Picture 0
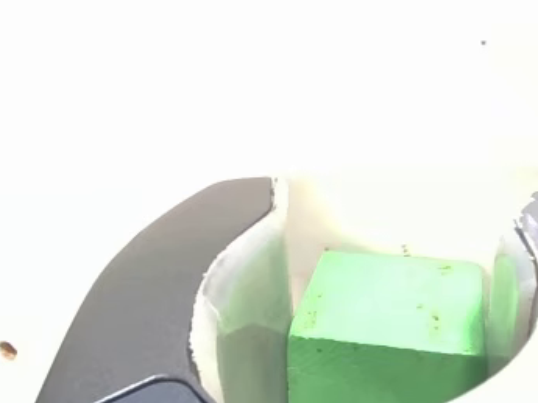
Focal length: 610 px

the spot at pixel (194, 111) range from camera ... 6.4 inches
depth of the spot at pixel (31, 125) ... 7.1 inches
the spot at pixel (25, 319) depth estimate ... 8.2 inches
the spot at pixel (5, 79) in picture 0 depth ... 7.0 inches
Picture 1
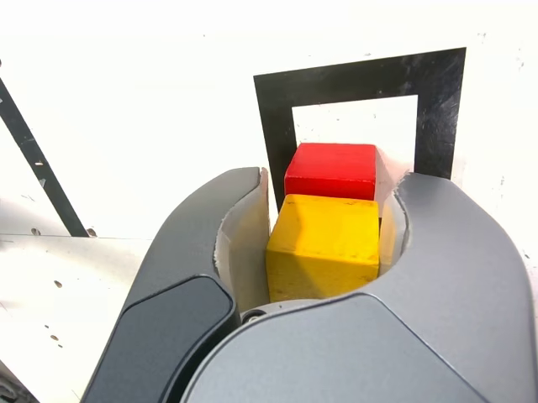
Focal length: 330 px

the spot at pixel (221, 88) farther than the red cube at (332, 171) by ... 1.3 inches
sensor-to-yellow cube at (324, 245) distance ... 4.5 inches
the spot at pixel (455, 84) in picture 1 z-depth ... 5.8 inches
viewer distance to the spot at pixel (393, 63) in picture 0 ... 5.6 inches
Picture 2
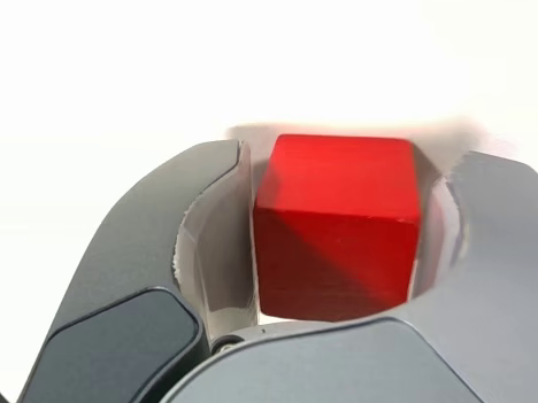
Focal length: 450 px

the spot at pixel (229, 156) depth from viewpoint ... 4.2 inches
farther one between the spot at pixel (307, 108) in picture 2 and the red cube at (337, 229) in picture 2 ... the spot at pixel (307, 108) in picture 2
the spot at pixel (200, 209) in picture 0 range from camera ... 4.1 inches
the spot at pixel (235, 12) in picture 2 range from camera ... 4.9 inches
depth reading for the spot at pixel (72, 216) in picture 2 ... 7.2 inches
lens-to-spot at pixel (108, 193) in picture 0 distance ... 7.1 inches
